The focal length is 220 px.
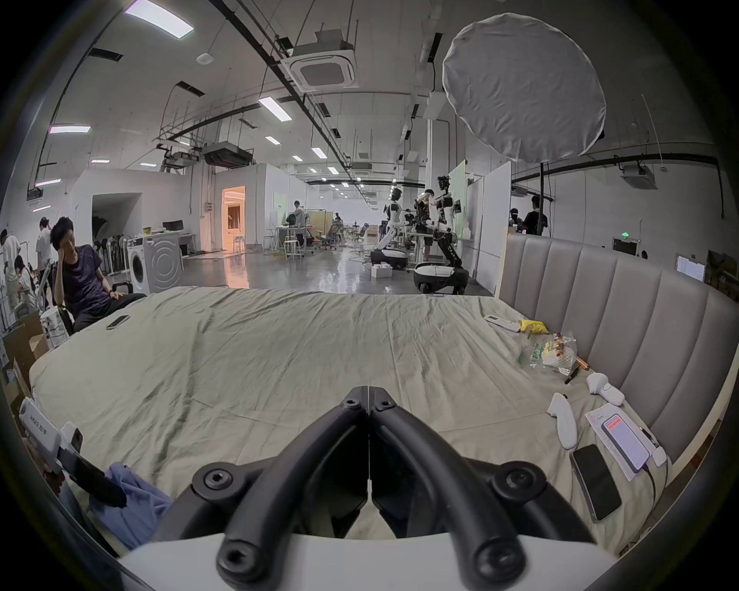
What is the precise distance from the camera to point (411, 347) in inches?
23.43

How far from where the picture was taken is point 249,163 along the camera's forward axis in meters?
5.85

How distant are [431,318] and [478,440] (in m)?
0.52

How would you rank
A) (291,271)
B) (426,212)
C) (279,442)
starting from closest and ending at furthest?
(279,442) < (426,212) < (291,271)

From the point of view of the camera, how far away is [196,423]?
0.27 m

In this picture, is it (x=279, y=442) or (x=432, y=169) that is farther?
(x=432, y=169)

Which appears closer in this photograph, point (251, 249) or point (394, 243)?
point (394, 243)

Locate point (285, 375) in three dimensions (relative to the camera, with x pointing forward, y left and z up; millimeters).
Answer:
(444, 188, -178)

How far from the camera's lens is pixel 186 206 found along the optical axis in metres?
5.27

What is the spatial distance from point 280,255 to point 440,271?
4.53m

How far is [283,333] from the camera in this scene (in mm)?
627

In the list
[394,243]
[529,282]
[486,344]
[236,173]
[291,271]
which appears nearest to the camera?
[486,344]

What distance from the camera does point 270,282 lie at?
3307 mm

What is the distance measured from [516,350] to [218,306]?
112.2 cm

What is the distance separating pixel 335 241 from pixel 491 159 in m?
5.71

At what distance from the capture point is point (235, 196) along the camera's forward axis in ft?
20.19

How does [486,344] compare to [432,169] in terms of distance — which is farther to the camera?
[432,169]

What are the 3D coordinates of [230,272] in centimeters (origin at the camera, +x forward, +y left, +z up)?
(384.6, 281.8, 46.5)

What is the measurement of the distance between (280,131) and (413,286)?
696.4 cm

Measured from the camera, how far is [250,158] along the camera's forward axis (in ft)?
18.89

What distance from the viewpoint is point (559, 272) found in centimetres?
58.5

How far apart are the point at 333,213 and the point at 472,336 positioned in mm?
6895

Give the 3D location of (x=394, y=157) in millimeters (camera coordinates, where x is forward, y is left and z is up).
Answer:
(6707, -869, 4907)
